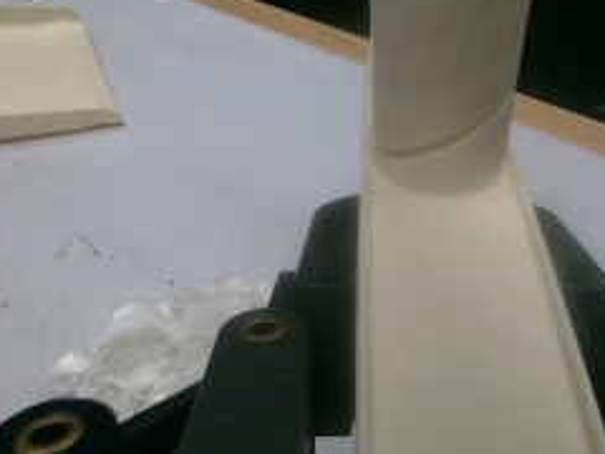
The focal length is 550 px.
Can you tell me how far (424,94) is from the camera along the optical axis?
0.284 feet

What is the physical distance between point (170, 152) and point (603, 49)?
5.121 ft

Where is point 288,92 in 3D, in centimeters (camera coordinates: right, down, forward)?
(-0.9, -10.6, 43.6)

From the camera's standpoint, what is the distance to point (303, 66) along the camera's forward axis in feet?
1.558

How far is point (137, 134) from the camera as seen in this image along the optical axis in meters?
0.378

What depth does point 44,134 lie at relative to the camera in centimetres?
37.5

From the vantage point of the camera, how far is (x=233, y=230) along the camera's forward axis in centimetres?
30.2

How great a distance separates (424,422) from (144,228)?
0.260 m

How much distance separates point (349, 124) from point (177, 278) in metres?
0.182

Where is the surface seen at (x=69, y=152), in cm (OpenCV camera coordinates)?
(-14.1, -4.6, 36.0)

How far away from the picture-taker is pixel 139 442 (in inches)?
2.74

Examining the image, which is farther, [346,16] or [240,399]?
[346,16]

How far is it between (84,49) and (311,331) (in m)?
0.461

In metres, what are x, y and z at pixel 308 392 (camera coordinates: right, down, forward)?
(0.001, 0.019, 0.064)

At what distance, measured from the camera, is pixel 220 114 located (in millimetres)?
404

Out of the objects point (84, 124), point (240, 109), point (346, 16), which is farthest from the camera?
point (346, 16)

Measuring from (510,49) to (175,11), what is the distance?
54.4 centimetres

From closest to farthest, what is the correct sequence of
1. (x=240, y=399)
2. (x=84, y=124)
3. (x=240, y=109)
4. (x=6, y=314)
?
(x=240, y=399) < (x=6, y=314) < (x=84, y=124) < (x=240, y=109)

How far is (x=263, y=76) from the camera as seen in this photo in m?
0.457

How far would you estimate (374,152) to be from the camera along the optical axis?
101 mm

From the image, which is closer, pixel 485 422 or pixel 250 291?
pixel 485 422

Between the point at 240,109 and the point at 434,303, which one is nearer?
the point at 434,303

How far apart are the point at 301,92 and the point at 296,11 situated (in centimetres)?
121.4
